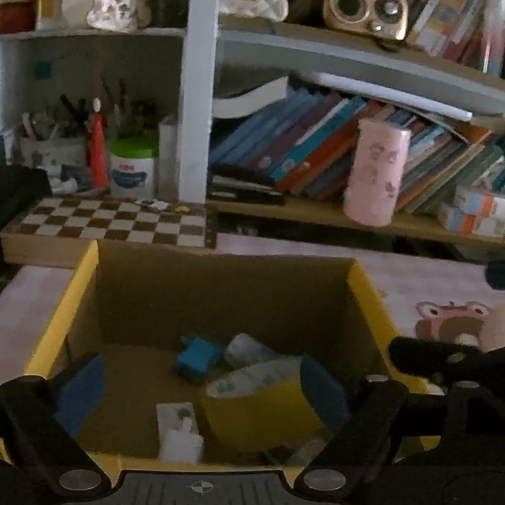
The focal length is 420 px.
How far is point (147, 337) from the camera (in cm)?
39.6
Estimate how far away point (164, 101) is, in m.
0.801
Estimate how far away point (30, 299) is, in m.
0.457
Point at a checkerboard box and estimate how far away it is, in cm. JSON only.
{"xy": [51, 236], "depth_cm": 50.3}
